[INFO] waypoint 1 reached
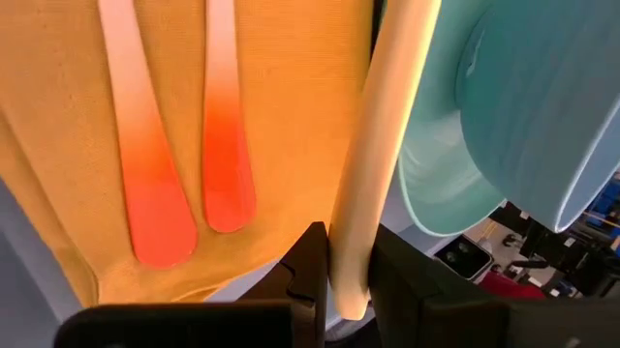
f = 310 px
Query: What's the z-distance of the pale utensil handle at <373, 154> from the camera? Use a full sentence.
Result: The distance between the lens and the pale utensil handle at <373, 154> is 8.1 centimetres.
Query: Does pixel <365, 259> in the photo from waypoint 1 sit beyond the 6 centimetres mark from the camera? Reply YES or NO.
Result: YES
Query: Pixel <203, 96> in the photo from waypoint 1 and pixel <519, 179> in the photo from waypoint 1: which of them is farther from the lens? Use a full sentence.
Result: Of pixel <203, 96> in the photo from waypoint 1 and pixel <519, 179> in the photo from waypoint 1, the one sitting further away is pixel <519, 179> in the photo from waypoint 1.
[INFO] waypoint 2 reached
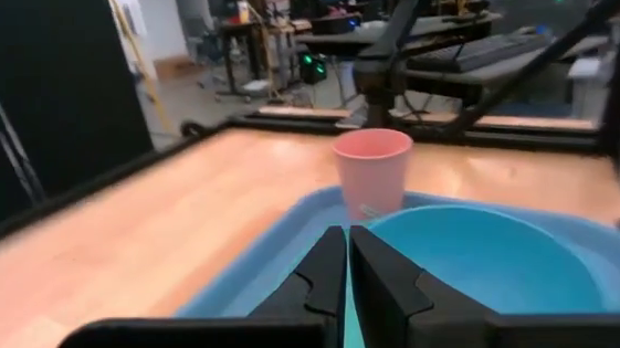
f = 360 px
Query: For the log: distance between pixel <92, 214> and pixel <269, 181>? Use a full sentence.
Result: Measured point to point, pixel <92, 214> and pixel <269, 181> are 26.9 centimetres apart.
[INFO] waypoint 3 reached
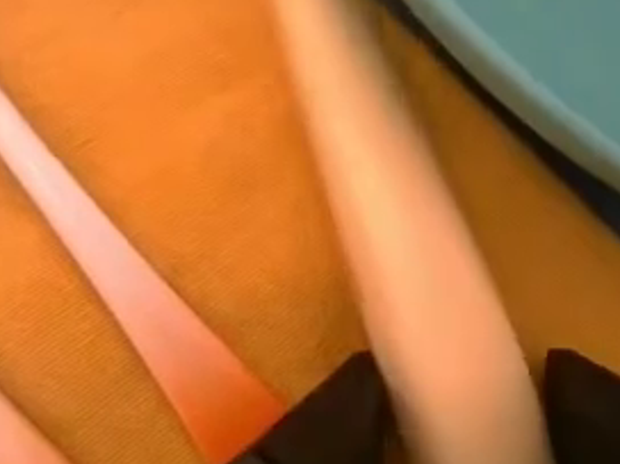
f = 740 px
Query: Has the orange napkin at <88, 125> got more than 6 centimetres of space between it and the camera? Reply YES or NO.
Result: YES
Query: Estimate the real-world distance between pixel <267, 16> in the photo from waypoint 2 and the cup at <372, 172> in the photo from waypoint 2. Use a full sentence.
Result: Pixel <267, 16> in the photo from waypoint 2 and the cup at <372, 172> in the photo from waypoint 2 are 512.6 centimetres apart.
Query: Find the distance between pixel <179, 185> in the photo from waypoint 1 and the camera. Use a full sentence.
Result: Along the camera's viewing axis, pixel <179, 185> in the photo from waypoint 1 is 10.8 centimetres out.
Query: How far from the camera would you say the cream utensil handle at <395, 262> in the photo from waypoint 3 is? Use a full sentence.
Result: Seen from the camera, the cream utensil handle at <395, 262> in the photo from waypoint 3 lies at a depth of 9.8 centimetres.
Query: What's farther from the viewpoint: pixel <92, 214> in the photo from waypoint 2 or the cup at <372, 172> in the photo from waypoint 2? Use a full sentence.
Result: Of the pair pixel <92, 214> in the photo from waypoint 2 and the cup at <372, 172> in the photo from waypoint 2, the one farther out is pixel <92, 214> in the photo from waypoint 2.
